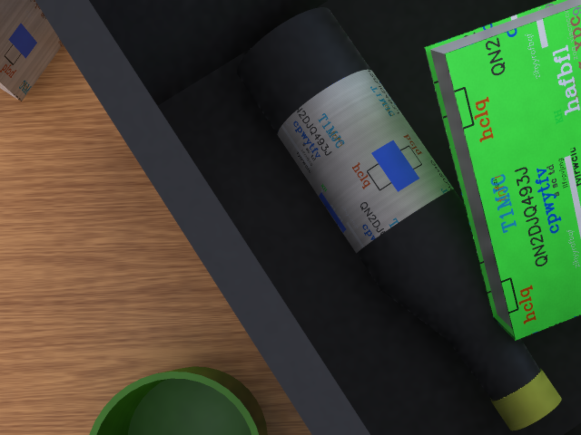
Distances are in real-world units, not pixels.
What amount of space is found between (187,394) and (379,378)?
0.339 feet

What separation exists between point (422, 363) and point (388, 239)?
0.280 ft

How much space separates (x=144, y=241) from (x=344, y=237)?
11.1 centimetres

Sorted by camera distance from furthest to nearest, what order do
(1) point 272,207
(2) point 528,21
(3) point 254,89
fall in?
(1) point 272,207 → (3) point 254,89 → (2) point 528,21

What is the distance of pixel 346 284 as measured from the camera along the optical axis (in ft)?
1.494

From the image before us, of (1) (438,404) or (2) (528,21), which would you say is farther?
(1) (438,404)

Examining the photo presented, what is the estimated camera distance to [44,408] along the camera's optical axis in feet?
1.472

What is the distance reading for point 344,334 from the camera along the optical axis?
1.480 ft

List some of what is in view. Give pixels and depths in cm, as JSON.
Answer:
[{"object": "bottle", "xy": [388, 199], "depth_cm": 40.2}]

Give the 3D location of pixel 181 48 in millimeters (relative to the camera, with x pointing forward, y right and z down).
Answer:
(417, -55, -85)

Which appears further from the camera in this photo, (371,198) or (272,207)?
(272,207)

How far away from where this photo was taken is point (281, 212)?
0.461 m

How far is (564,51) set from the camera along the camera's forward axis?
1.137 feet

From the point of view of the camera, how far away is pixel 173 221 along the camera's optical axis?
1.524 ft

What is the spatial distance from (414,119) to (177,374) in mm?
202

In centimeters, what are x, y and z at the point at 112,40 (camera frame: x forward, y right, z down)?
(24.9, -5.4, -5.3)

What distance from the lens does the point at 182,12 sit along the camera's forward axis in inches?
14.98

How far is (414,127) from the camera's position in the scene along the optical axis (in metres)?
0.469
